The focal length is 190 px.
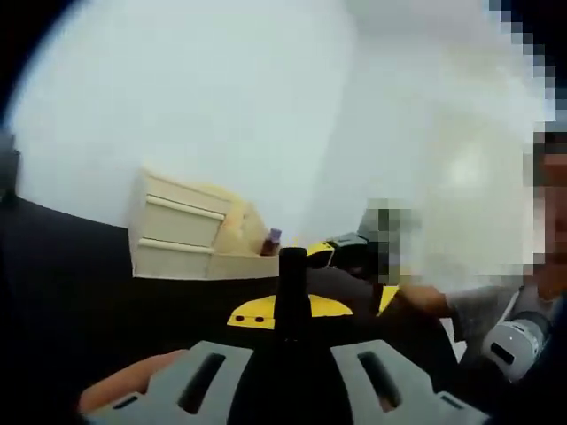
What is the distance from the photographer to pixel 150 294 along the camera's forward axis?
0.176 metres

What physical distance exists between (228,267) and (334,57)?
1059 millimetres

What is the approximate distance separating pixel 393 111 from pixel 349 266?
84.7 cm

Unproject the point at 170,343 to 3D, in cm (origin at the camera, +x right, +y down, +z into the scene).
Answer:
(-11.2, 12.6, 12.0)

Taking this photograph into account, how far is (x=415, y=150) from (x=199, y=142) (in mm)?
806

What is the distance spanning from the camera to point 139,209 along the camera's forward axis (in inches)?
7.79

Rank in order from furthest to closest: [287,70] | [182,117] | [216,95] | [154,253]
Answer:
[287,70], [216,95], [182,117], [154,253]

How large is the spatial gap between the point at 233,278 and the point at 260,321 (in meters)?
0.282

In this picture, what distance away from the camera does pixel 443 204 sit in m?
0.550

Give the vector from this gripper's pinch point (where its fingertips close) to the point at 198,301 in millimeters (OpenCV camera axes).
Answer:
(-120, 72, 94)

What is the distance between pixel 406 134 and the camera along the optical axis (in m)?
0.667

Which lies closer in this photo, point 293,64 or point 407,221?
point 407,221

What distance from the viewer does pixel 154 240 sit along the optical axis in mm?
206

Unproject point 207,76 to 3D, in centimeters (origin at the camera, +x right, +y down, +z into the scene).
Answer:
(-20.3, -34.7, 35.3)

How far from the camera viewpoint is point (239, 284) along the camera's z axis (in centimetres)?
32.5

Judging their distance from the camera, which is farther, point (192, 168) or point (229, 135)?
point (229, 135)

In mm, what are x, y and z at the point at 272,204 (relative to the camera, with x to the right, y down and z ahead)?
(-56, -28, 686)

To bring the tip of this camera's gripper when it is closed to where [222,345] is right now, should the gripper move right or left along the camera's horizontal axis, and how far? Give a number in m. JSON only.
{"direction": "left", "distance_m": 0.023}

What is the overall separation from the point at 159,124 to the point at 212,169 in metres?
0.192

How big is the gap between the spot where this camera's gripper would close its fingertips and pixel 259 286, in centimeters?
25.1

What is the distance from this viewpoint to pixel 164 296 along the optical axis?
0.190 meters

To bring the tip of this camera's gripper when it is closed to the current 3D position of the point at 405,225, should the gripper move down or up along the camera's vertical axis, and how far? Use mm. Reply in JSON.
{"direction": "up", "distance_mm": 33}

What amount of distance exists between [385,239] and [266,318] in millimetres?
213

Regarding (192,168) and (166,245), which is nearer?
(166,245)

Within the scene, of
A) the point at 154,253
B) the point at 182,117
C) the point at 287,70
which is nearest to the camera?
the point at 154,253

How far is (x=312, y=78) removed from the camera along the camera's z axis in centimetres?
65.1

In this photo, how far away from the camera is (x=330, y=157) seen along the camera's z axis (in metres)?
0.867
